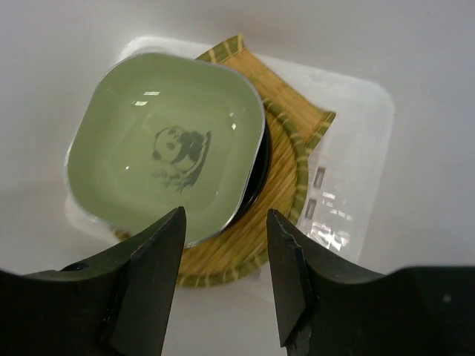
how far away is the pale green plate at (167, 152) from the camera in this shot About 25.0 cm.
